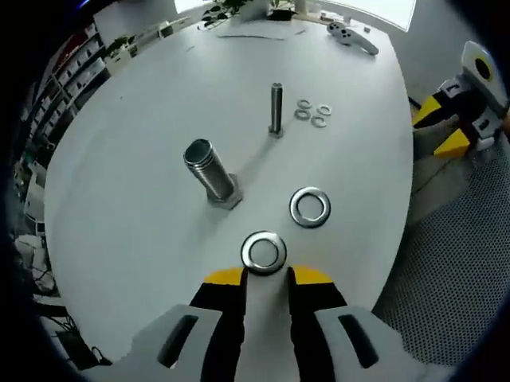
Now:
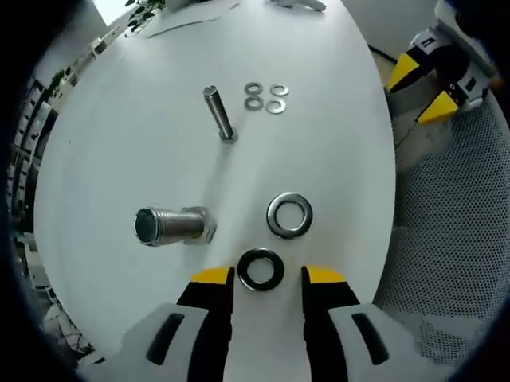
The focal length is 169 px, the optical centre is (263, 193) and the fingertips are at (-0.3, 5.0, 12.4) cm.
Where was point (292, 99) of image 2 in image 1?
[334, 119]
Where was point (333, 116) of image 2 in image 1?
[365, 141]
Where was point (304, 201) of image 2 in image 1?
[326, 199]
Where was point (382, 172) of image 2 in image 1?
[398, 197]
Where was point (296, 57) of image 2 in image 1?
[344, 89]
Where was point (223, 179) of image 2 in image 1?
[261, 162]
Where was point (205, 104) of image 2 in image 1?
[268, 95]
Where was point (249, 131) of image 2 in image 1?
[294, 134]
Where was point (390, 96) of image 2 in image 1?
[416, 139]
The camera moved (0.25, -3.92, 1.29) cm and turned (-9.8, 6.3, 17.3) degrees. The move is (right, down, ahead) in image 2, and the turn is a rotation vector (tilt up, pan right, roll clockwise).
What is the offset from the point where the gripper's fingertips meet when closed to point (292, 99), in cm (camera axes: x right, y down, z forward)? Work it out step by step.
Same point in image 1: (334, 119)
Lens distortion: too large to triangulate
Depth ≈ 14.9 cm
Right of the camera ≈ 2.9 cm
Down from the camera ≈ -9.5 cm
Offset = (right, down, depth) - fingertips = (2.9, -9.5, 14.9) - (-0.3, 5.0, 12.4) = (3.2, -14.5, 2.5) cm
Between the fingers? no
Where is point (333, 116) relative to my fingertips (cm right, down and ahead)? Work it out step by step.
Same point in image 1: (365, 141)
Lens distortion: too large to triangulate
Depth ≈ 14.5 cm
Right of the camera ≈ 7.0 cm
Down from the camera ≈ -7.6 cm
Offset = (right, down, depth) - fingertips = (7.0, -7.6, 14.5) - (-0.3, 5.0, 12.4) = (7.3, -12.6, 2.1) cm
Between the fingers? no
